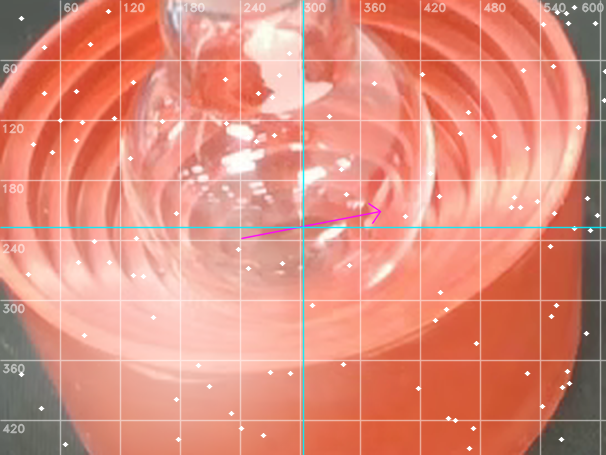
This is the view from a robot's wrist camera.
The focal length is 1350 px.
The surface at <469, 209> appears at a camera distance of 0.21 meters.
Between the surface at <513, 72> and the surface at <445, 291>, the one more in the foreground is the surface at <445, 291>.
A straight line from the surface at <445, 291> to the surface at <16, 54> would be 0.16 meters long.
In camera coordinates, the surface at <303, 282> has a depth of 0.21 meters.
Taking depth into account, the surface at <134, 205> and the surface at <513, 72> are 0.06 meters apart.
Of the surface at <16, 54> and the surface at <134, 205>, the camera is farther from the surface at <16, 54>.
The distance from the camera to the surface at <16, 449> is 0.23 meters.
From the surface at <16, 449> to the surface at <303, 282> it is 0.06 meters.
